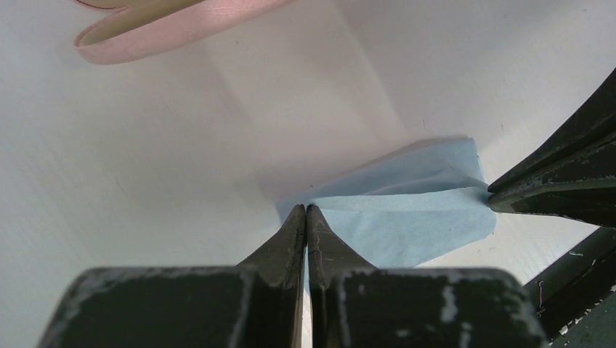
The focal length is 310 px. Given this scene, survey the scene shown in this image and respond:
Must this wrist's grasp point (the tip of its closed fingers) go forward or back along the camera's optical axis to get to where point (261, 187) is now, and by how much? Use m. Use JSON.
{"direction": "forward", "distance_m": 0.034}

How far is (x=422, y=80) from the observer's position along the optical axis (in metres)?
0.20

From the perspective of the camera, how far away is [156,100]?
176 millimetres

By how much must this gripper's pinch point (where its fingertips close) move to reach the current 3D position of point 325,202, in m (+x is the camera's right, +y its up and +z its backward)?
(0.011, 0.002, -0.037)

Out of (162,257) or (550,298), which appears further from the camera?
(550,298)

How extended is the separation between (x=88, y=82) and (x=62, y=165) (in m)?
0.05

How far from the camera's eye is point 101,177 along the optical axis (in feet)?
0.56

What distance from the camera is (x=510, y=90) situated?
213mm

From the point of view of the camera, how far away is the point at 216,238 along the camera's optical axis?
7.04 inches

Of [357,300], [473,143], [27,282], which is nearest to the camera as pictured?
[357,300]

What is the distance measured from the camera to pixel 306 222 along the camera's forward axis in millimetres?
122

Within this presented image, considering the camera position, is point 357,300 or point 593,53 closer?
point 357,300

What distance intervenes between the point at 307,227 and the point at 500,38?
19.9cm

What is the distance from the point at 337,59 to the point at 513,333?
0.18m

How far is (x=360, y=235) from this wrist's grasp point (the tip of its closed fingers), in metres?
0.06

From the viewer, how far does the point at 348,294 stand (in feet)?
0.11

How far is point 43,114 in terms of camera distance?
166mm

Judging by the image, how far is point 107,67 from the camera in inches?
6.76

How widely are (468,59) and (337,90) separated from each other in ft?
0.31

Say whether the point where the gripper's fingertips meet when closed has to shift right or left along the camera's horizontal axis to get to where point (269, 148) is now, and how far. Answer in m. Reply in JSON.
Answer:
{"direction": "left", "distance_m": 0.022}

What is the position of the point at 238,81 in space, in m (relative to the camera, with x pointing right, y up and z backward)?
(-0.042, 0.056, -0.183)

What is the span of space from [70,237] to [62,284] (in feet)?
0.08

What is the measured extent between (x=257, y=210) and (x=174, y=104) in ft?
0.25

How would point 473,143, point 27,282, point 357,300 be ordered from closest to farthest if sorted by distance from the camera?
point 357,300 → point 27,282 → point 473,143

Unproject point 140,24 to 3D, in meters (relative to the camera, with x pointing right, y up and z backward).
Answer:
(-0.090, 0.081, -0.164)

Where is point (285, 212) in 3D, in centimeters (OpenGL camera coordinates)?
(-1.5, -2.1, -18.6)

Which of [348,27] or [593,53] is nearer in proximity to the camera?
[348,27]
